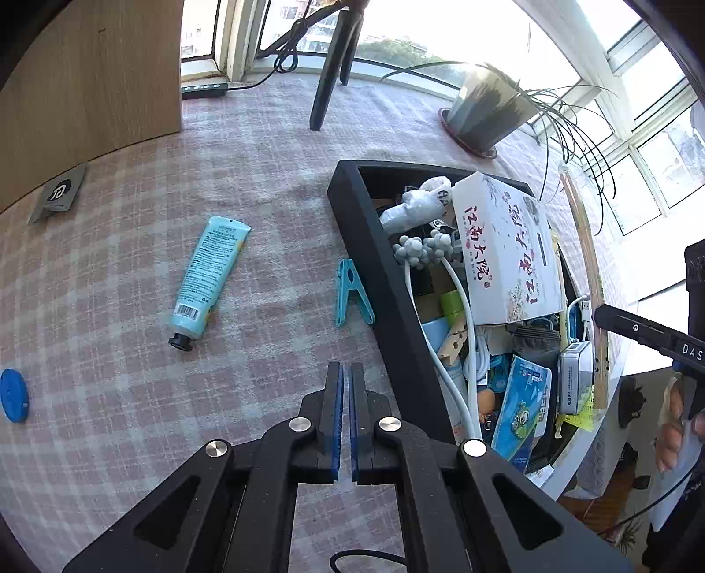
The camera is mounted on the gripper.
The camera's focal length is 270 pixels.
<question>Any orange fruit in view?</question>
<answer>no</answer>
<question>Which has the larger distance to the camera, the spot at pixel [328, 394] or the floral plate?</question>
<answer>floral plate not found</answer>
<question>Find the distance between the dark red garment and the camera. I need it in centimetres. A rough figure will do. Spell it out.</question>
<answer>not in frame</answer>
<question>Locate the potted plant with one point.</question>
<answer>[488, 109]</answer>
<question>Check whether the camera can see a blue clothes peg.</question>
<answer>yes</answer>
